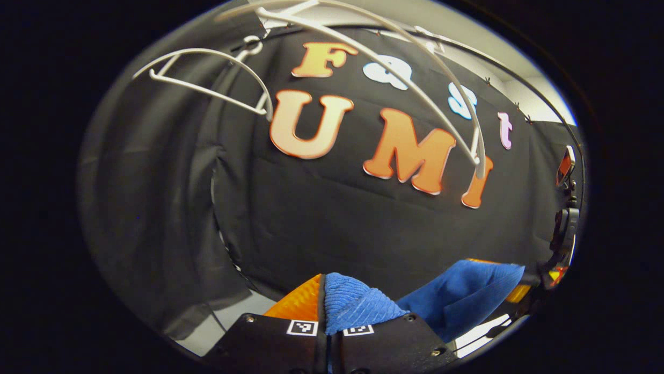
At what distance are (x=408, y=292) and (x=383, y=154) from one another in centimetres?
86.4

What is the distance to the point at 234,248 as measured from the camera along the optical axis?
31.48 inches

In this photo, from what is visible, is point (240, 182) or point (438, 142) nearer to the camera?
point (438, 142)

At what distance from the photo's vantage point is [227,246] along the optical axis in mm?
783

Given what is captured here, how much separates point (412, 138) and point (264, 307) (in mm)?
1338

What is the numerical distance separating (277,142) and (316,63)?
46.0cm

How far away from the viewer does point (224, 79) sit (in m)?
0.556

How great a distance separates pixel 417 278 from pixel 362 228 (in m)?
0.493

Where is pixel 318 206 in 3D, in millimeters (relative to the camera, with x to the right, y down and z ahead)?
(-57, 89, 696)

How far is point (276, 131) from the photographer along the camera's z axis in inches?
25.21

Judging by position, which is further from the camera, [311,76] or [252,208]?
[252,208]

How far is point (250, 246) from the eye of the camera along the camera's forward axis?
82.8 cm

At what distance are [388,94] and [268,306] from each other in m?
1.472

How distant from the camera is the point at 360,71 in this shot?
0.568 m

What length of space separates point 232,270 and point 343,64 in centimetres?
133.9

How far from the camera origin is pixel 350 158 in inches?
25.00

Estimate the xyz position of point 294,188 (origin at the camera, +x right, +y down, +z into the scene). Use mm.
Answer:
(-153, 6, 695)

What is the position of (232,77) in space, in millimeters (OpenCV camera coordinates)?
(-506, -644, 587)

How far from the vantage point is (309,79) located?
0.592 m

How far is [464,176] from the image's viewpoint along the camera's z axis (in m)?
0.594

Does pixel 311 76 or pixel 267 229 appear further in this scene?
pixel 267 229
